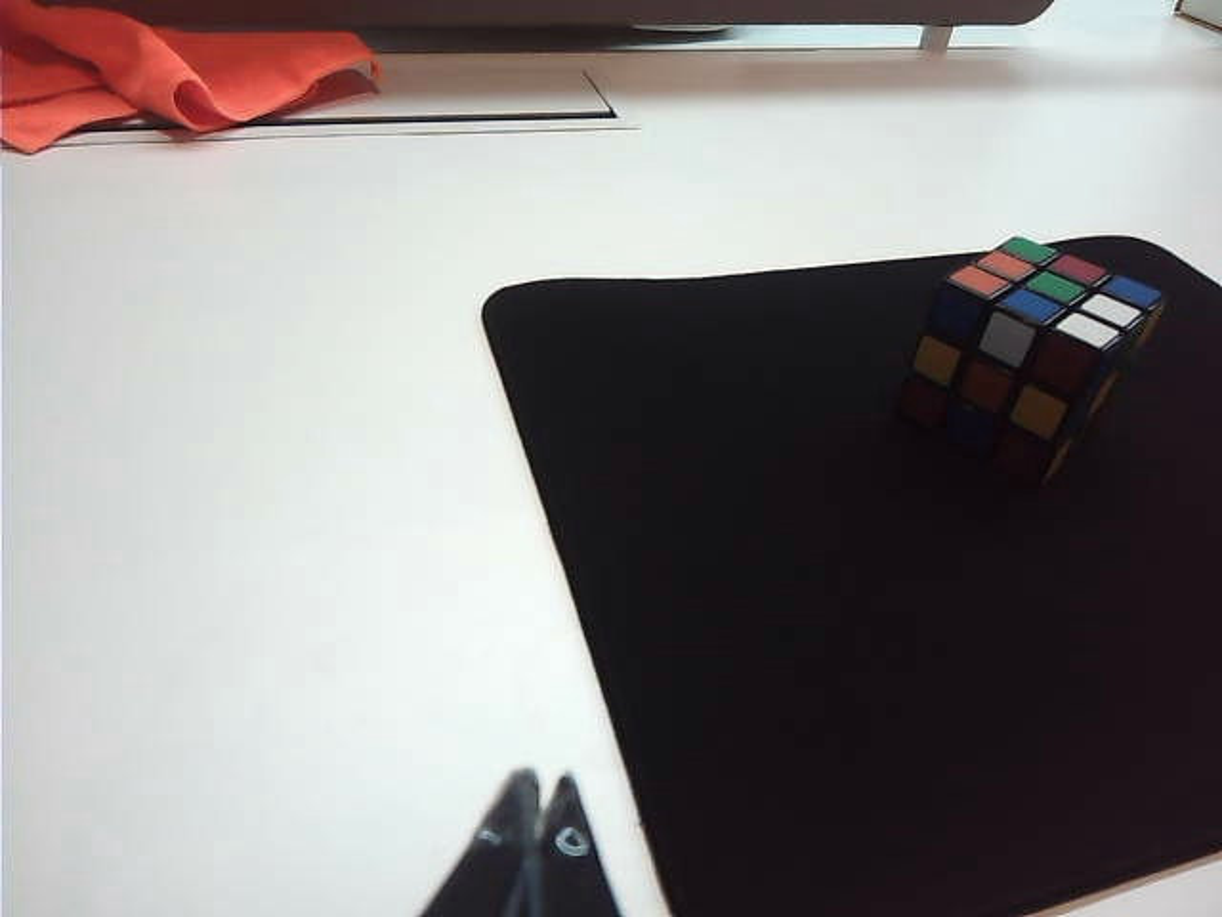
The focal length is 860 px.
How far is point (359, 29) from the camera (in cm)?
61.3
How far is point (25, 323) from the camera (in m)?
0.344
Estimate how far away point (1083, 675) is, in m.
0.247
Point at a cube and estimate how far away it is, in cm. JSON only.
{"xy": [1037, 329], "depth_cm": 27.9}
